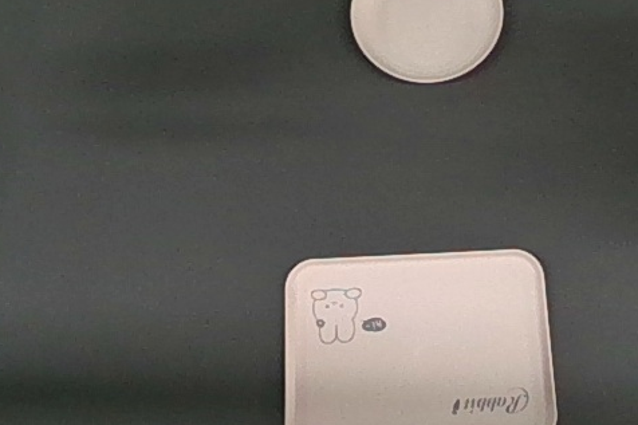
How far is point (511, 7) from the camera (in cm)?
114.5
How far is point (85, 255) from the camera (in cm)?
106.4
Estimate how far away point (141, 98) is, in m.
1.132
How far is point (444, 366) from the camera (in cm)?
99.9
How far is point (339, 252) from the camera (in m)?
1.050
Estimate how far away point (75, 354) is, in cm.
102.0
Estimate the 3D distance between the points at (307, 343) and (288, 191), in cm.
18.6
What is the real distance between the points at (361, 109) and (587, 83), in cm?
29.0
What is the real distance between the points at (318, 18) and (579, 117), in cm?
36.4
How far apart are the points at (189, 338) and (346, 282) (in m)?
0.194
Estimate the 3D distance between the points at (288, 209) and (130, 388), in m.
0.272
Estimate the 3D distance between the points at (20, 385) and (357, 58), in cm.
55.8
